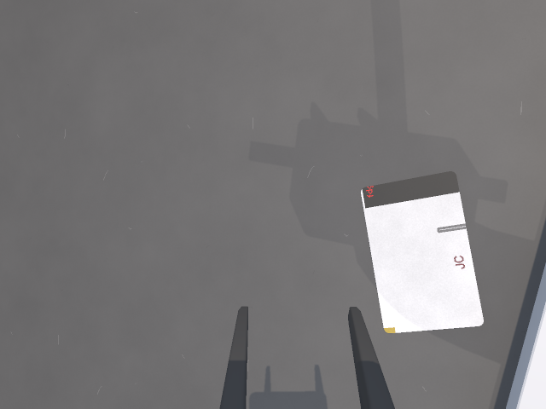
fingertips to the card, forward component along the approach axis only (inches)? Number only.
4.8

How far across, left or right, is the card from the jaws (inches)? Number only. Use signs: + is left.
-3.2

hand lined up w/ the spot at pixel (438, 129) to within 2in?
No.

